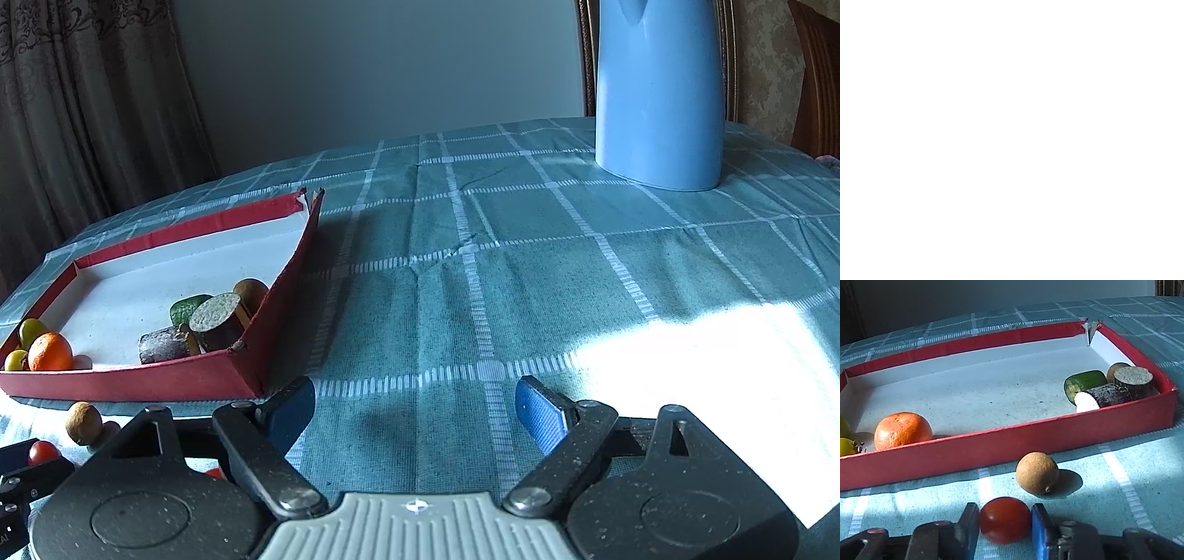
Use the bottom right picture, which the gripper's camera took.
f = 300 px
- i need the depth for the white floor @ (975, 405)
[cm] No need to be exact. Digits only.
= 28
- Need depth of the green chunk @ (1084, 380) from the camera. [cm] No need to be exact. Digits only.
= 24
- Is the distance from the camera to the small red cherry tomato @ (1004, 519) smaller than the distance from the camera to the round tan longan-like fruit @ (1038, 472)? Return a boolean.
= True
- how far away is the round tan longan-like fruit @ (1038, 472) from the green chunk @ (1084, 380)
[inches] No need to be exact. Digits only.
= 4
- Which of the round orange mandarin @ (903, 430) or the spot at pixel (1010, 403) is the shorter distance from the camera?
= round orange mandarin @ (903, 430)
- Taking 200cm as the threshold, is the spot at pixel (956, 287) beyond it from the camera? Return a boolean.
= False
